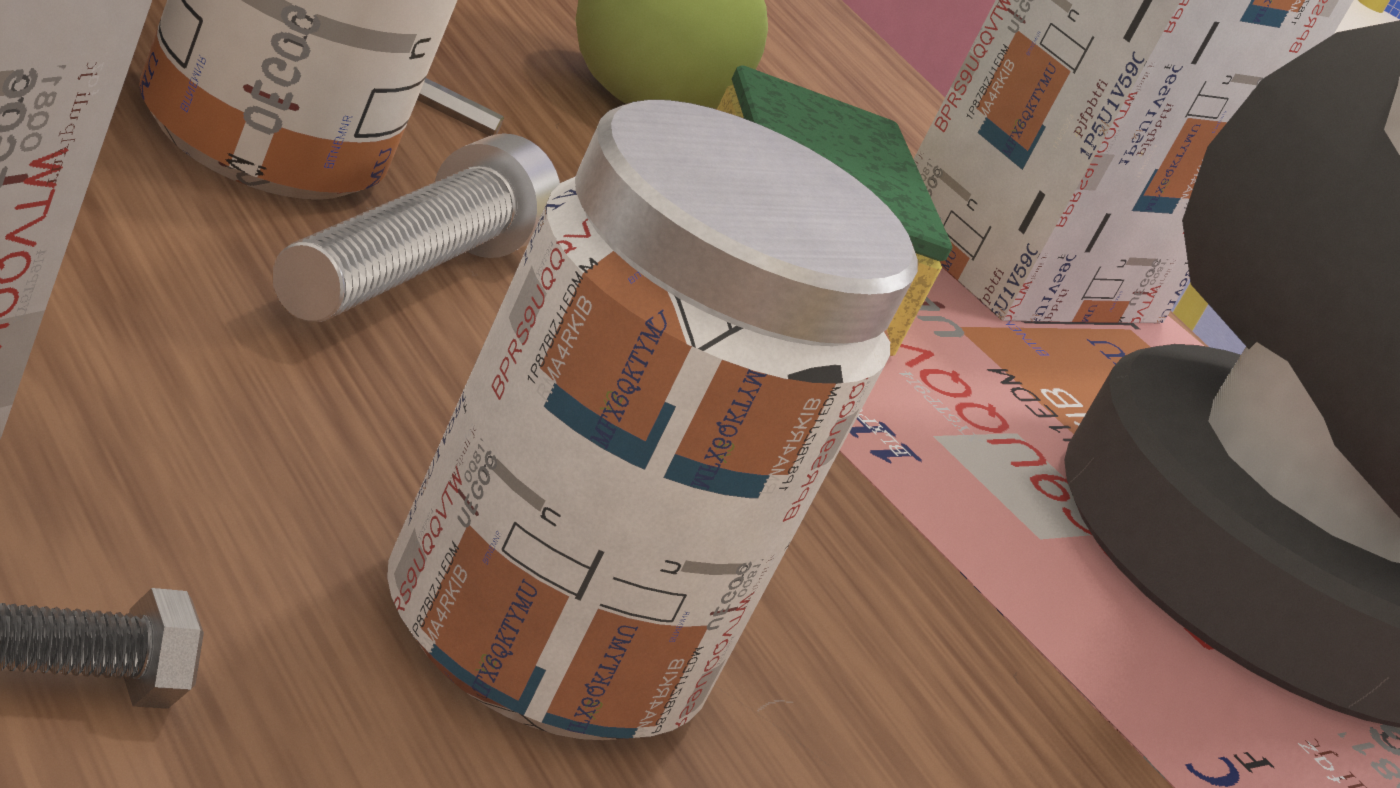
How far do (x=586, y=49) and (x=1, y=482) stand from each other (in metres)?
0.34

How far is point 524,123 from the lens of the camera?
2.424 ft

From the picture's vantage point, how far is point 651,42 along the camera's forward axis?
0.76 m

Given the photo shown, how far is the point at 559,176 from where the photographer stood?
0.71 meters

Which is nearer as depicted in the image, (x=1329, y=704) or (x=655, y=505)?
(x=655, y=505)

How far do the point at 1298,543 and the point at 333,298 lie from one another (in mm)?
256

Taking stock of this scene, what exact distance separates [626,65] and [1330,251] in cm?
24.5

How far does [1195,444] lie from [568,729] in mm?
246

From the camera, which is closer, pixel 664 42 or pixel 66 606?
pixel 66 606

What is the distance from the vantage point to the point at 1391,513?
63.2 cm

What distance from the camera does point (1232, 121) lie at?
660 millimetres

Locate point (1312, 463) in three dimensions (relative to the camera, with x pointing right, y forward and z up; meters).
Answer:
(0.162, 0.634, -0.018)

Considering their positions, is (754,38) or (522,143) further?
(754,38)

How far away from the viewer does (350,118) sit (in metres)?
0.62

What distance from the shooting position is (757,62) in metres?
0.78

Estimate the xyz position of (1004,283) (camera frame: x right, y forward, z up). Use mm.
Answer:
(97, 764, 35)

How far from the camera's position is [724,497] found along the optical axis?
447 mm

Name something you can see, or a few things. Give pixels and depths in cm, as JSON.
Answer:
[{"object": "jar", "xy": [648, 421], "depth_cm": 43.8}]
